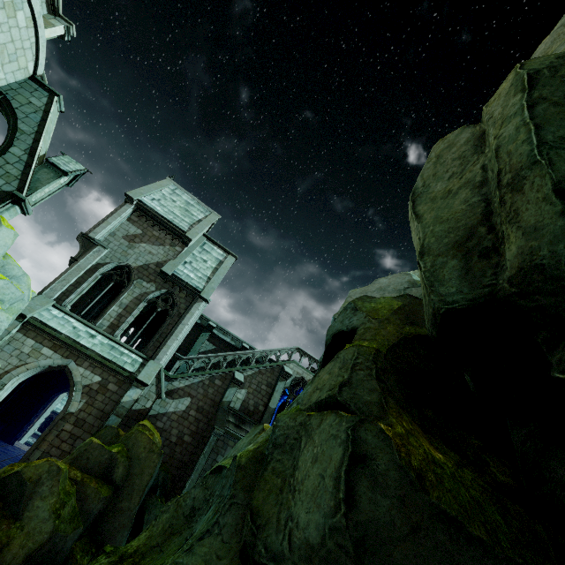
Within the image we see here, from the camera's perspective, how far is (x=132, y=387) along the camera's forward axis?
50.0ft

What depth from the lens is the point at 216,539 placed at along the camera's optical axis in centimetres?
391

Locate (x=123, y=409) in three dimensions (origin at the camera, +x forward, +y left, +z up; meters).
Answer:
(14.66, 8.27, -6.57)

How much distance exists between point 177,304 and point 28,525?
12.3m

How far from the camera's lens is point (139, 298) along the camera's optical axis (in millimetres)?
18156

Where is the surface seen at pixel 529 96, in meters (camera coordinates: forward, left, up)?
(4.23, -3.70, 2.79)

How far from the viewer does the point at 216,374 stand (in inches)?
757

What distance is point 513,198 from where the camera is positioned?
11.8 ft

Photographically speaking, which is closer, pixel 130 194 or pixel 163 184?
pixel 130 194

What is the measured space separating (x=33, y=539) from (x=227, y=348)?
1539cm

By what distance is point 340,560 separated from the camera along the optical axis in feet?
8.77

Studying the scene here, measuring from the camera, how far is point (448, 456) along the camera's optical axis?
4.07m

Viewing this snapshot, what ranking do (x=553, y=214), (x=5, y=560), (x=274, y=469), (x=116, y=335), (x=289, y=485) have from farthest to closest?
(x=116, y=335)
(x=5, y=560)
(x=274, y=469)
(x=289, y=485)
(x=553, y=214)

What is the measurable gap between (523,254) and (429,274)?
1.39 meters

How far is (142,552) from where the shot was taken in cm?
504

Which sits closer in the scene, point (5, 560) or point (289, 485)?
point (289, 485)

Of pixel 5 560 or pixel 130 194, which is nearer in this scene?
pixel 5 560

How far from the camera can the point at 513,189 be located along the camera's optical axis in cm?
364

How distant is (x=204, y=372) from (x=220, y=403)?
2.23 metres

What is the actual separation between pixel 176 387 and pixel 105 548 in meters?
13.0

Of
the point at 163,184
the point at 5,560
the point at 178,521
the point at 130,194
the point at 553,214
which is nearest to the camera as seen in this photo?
the point at 553,214

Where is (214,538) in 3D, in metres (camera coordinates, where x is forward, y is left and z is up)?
(3.94, 0.94, -3.57)

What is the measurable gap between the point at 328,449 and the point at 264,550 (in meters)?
1.30
